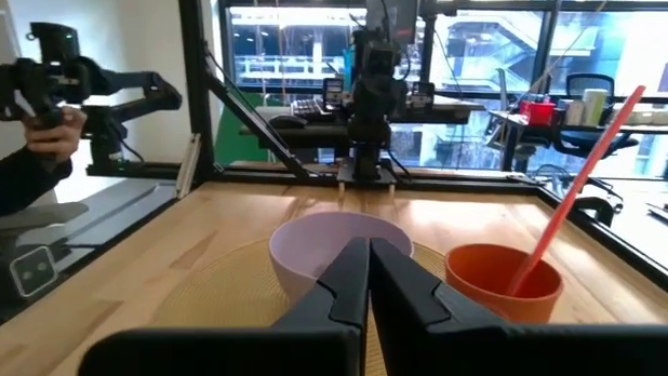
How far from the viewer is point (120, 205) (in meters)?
0.634

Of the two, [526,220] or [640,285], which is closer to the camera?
[640,285]

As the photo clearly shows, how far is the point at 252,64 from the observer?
11.534 feet

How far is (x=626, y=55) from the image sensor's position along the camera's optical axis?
3.030 meters

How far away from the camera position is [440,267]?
0.450 meters

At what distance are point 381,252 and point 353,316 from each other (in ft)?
0.108

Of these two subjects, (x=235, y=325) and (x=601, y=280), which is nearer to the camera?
(x=235, y=325)

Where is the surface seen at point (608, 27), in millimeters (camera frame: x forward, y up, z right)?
(2985, 1387, 2368)

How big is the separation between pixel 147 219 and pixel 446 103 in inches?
35.31

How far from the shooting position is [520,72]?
3223 millimetres

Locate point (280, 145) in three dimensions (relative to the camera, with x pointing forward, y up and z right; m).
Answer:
(0.756, 0.091, -0.114)

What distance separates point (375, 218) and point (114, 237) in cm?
38.4

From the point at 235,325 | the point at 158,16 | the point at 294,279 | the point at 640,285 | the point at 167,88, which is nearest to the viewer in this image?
the point at 294,279

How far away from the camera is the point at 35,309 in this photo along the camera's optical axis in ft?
1.173

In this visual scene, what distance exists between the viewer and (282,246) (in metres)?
0.375

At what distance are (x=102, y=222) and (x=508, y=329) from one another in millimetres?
659

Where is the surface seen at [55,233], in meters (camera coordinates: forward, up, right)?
(0.535, -0.070, -0.424)

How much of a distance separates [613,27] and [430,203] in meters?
3.502

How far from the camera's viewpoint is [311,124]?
1095 millimetres

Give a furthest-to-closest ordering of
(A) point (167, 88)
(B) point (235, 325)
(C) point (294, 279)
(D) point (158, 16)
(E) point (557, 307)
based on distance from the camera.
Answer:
(D) point (158, 16) > (A) point (167, 88) > (E) point (557, 307) > (B) point (235, 325) > (C) point (294, 279)

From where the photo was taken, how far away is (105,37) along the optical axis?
2.774m

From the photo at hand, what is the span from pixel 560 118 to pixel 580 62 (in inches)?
59.26
